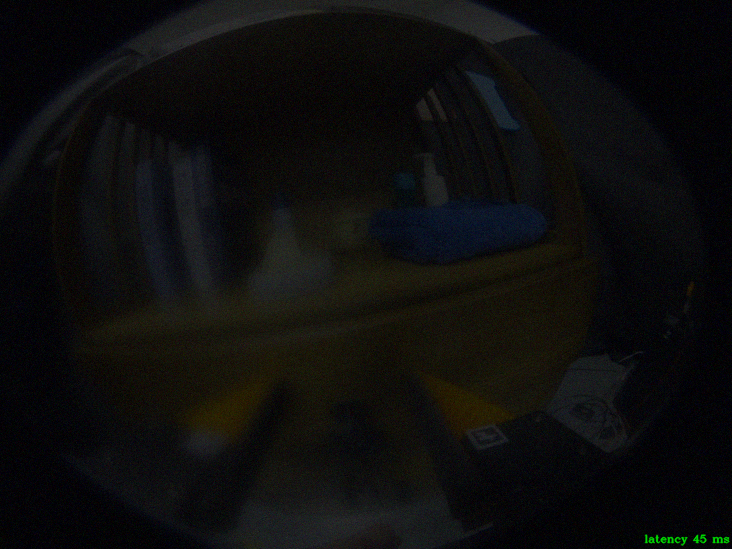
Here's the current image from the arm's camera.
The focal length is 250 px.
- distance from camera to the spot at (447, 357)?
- 15.5 centimeters
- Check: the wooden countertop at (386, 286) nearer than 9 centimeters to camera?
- no
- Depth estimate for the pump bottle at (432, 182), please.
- 42.6 centimeters
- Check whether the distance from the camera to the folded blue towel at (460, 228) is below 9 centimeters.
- no
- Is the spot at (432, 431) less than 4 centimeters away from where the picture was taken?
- no
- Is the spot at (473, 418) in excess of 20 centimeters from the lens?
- no
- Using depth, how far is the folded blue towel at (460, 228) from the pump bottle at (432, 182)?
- 27.1 centimeters
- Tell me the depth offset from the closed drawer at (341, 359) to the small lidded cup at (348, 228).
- 25.2 centimeters
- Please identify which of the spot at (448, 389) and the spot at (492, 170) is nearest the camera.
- the spot at (448, 389)
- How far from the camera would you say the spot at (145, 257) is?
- 25.2 centimeters
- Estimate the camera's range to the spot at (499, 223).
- 21.2 centimeters
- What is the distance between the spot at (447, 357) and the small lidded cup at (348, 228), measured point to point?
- 29.4 centimeters
